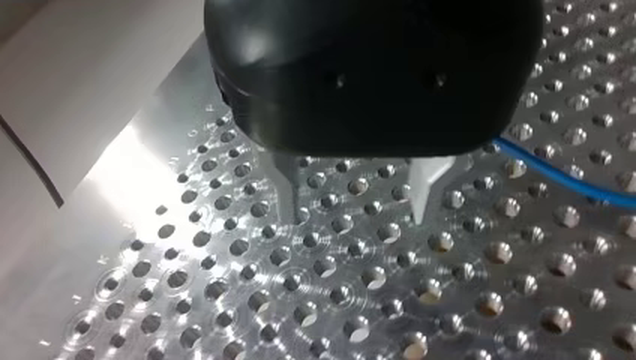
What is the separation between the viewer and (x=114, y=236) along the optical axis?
0.712ft

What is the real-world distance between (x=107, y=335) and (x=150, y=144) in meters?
0.11

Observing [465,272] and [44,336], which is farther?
[44,336]

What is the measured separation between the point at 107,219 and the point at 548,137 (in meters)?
0.21

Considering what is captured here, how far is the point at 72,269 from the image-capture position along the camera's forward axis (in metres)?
0.21

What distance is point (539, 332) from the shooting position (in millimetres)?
144

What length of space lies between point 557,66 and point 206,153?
6.91 inches

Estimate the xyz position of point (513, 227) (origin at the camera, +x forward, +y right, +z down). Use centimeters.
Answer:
(16.8, 7.0, 1.2)

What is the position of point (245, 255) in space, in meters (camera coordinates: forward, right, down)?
(0.191, -0.033, 0.026)

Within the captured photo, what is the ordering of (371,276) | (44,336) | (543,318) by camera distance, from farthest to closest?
(44,336) > (371,276) > (543,318)

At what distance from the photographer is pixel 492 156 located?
0.19 metres

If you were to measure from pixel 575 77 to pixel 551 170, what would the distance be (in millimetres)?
59

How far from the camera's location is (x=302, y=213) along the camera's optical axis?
19.7 cm

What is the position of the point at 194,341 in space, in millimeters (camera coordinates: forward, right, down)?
(173, -49, 56)

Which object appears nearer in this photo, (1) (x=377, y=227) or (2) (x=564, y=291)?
(2) (x=564, y=291)

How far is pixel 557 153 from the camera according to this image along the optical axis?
7.19 inches

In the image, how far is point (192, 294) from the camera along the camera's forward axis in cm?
18.6

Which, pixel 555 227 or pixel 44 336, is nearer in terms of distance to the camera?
pixel 555 227

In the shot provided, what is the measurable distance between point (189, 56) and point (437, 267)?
0.726 ft

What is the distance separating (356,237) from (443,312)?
0.148 feet

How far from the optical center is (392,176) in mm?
197

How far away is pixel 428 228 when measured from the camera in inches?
6.96

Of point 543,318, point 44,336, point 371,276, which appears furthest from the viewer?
point 44,336
